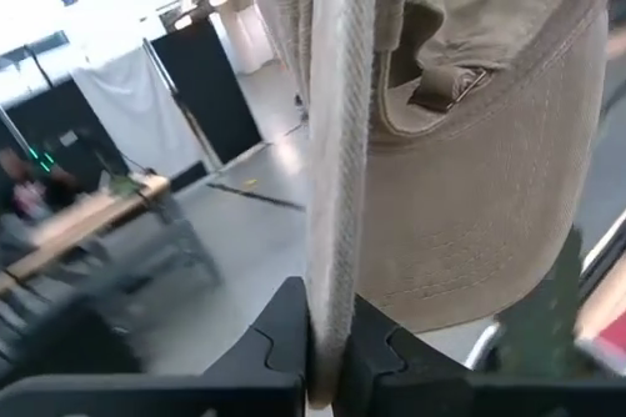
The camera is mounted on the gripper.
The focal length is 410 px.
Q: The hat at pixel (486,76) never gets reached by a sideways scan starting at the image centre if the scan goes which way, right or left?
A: Left
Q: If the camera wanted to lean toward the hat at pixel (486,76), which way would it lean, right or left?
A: Right
